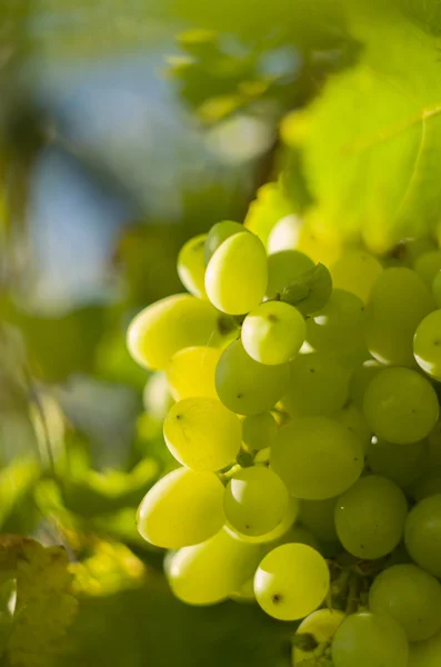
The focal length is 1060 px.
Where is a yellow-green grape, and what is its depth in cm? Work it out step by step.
Pixel: (396, 315)
Endpoints: (387, 362), (404, 268)
Size in the image = sqrt((404 - 387)**2 + (362 - 268)**2) = 96 px
Physical size ~ 2.3 cm
Depth = focal length * physical size / size in the image = 1060 * 2.3 / 96 = 25.4 cm
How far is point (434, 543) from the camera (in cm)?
23.4
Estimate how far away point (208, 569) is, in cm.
25.7
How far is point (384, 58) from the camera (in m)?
0.291
